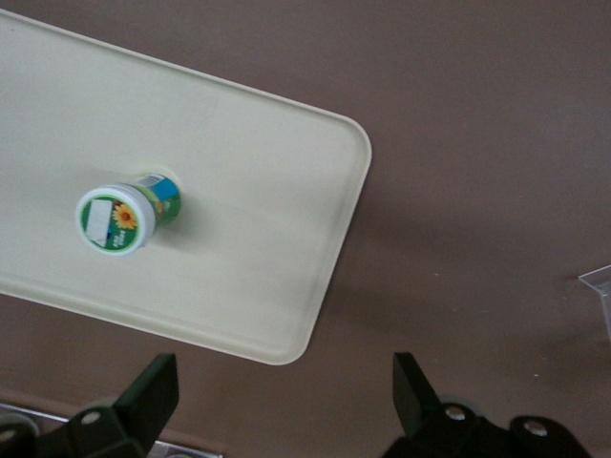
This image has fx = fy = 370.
Should the TCP slide left or right to align with the tray at (268,169)? Tell me briefly. Answer: Left!
Up-down offset from the TCP line to the tray at (268,169), per the wrist camera? Tell me briefly. Answer: Just 8.5 centimetres up.
how far ahead of the gripper tips is the tray at (268,169) along its axis
Tell me briefly. Answer: Looks like 20.2 centimetres.
